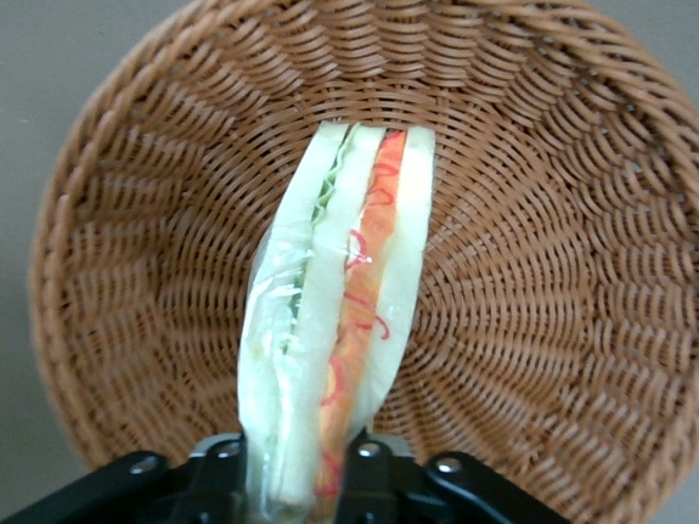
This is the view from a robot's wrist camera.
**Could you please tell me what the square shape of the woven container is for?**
The woven container is actually round, not square.

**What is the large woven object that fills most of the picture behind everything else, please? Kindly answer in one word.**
Basket

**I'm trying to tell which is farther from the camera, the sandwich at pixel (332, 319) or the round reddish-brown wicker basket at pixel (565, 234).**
The round reddish-brown wicker basket.

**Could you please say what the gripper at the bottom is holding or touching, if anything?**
A wrapped sandwich or hot dog

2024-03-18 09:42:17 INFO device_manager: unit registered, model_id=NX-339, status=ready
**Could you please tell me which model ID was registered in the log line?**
The registered model ID is NX-339.

